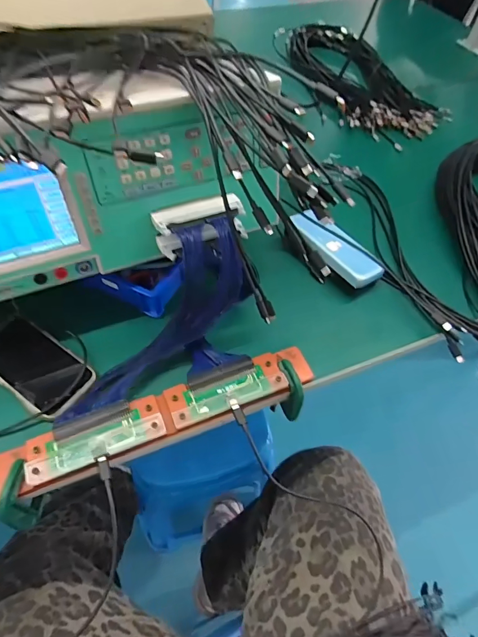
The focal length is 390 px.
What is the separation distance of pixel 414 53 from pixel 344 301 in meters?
1.192

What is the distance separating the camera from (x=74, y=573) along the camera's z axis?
0.542m

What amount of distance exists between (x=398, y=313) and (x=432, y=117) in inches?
21.28

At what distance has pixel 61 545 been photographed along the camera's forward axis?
23.27 inches

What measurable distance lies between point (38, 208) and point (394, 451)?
1.151 meters

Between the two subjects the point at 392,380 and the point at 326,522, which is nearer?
the point at 326,522

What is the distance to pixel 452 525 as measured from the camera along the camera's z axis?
3.497 feet

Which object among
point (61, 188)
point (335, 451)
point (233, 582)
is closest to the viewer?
point (61, 188)

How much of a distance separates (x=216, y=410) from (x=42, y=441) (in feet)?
0.607

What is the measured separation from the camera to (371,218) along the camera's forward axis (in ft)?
2.183

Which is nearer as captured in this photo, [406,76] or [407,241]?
[407,241]

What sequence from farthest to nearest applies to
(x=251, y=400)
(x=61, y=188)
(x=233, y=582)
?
(x=233, y=582), (x=251, y=400), (x=61, y=188)

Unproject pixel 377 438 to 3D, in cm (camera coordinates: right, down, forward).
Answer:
(42.8, 37.0, 119.9)

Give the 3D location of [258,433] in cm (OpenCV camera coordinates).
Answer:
(3.7, 21.7, 73.0)

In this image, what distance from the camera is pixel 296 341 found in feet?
1.964

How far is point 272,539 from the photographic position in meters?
0.568

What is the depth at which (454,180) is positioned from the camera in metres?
0.643

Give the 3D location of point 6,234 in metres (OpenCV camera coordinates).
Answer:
(-0.235, -0.085, 0.393)

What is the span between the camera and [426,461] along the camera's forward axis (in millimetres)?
1115

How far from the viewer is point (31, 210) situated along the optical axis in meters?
0.389

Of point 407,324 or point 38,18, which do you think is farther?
point 38,18

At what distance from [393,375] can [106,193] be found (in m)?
0.979

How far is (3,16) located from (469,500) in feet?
4.865
